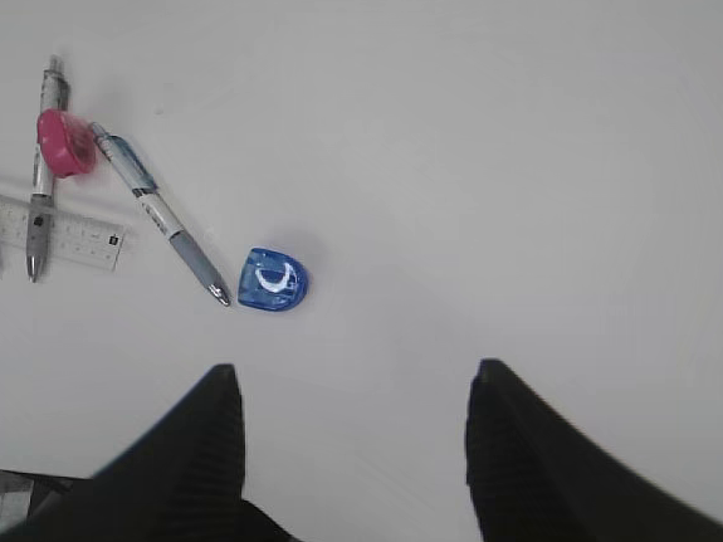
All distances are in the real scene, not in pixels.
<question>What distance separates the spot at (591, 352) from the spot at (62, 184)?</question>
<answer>I get 13.7in.</answer>
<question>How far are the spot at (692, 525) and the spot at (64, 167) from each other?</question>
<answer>They're about 15.2in apart.</answer>
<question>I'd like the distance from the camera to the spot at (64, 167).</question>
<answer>The camera is 14.8in from the spot at (64, 167).</answer>
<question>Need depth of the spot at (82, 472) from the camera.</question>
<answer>It's roughly 15.1in from the lens.</answer>
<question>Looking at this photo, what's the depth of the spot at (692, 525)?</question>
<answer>About 2.7in from the camera.</answer>
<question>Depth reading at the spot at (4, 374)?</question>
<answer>15.4in from the camera.</answer>
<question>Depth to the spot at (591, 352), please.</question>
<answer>The spot at (591, 352) sits about 14.7in away.</answer>
